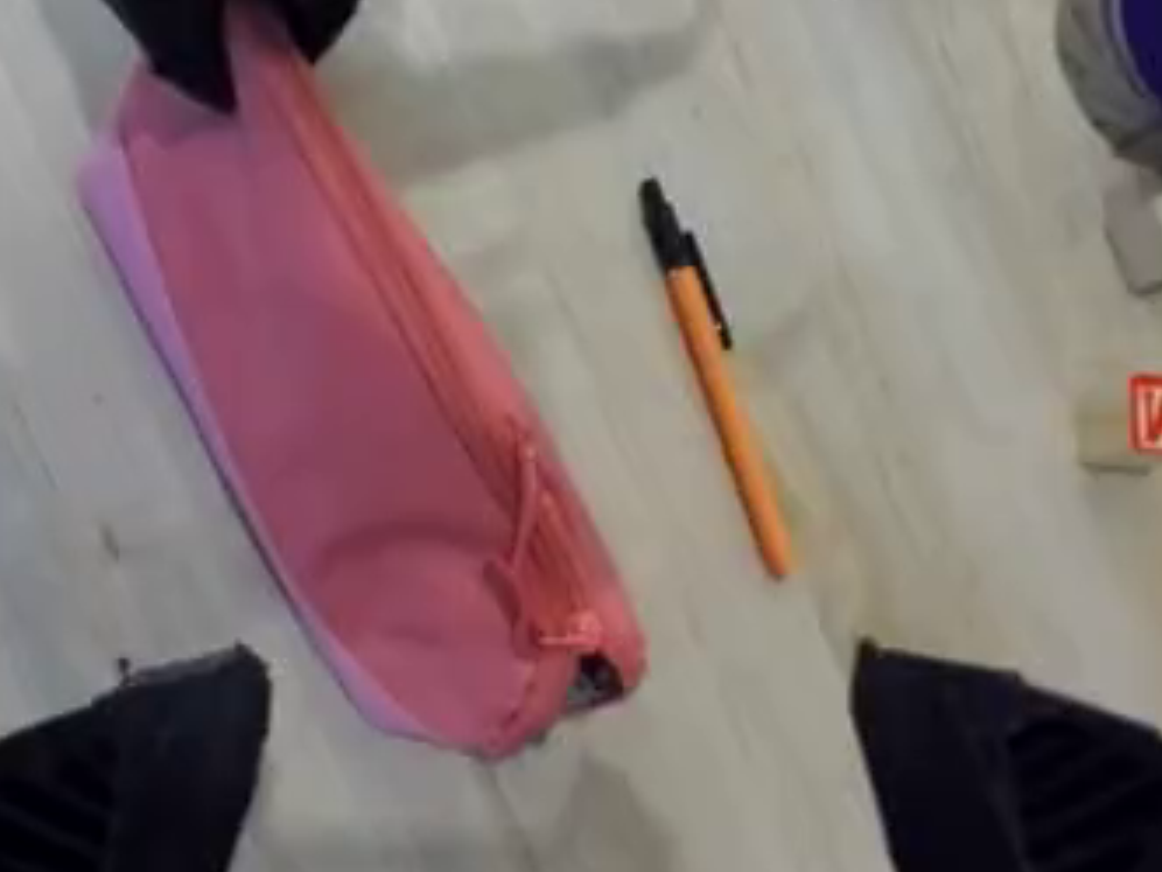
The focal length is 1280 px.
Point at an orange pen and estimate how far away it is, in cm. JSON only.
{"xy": [722, 404], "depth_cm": 44.6}
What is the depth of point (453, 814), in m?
0.414
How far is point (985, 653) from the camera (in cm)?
47.6
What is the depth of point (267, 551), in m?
0.383
